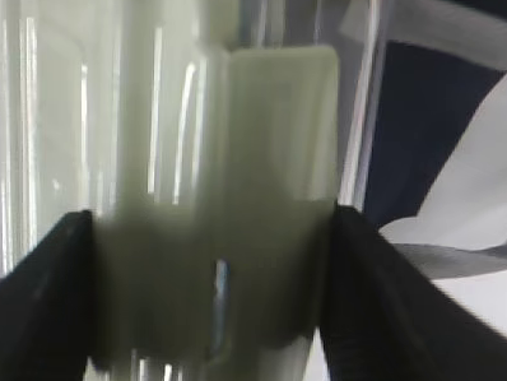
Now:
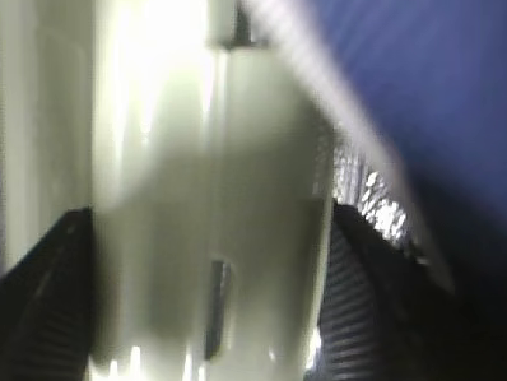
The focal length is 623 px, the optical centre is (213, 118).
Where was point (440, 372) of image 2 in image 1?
on the gripper
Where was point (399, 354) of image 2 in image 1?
on the gripper
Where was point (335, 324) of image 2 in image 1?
on the gripper
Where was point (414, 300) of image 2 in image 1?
on the gripper
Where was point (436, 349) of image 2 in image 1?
on the gripper
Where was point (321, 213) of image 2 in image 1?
on the gripper
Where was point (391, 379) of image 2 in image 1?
on the gripper
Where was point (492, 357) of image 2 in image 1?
on the gripper
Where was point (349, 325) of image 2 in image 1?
on the gripper
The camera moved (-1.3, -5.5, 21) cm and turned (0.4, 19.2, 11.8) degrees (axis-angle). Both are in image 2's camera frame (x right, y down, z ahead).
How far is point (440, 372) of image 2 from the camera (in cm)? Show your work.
In image 1: it moves with the camera, so can't triangulate
Depth ≈ 6.8 cm
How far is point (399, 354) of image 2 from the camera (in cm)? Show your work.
In image 1: it moves with the camera, so can't triangulate
Depth ≈ 7.8 cm
